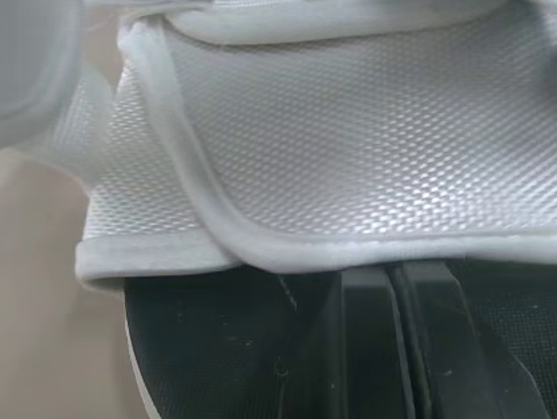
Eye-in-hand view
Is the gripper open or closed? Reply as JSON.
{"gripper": "closed"}
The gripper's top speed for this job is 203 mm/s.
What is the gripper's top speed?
The gripper's top speed is 203 mm/s.
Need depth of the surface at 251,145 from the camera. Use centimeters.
9.7 cm
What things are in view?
A white woven material with smooth trimmed edges, a black surface beneath it, dark gripper jaws and a beige surface.
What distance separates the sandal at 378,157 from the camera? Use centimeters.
9.1 cm
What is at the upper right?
It is a shiny white woven strap with a smooth trimmed edge.
